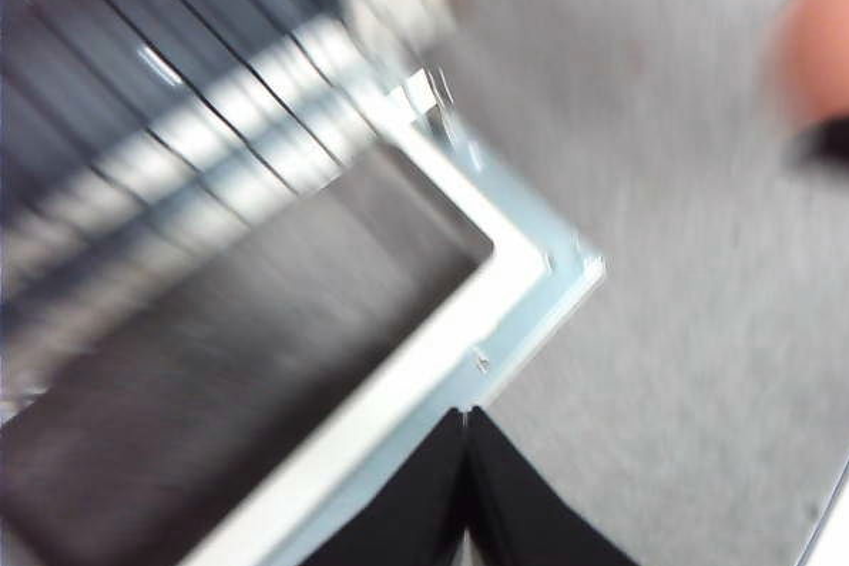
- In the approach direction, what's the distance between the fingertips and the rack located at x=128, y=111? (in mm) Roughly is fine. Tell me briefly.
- 217 millimetres ahead.
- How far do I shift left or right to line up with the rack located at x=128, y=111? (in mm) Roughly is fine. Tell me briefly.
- Roughly 165 millimetres left.
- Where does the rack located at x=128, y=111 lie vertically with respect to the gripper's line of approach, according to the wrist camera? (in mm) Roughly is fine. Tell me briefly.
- Around 32 millimetres up, I think.
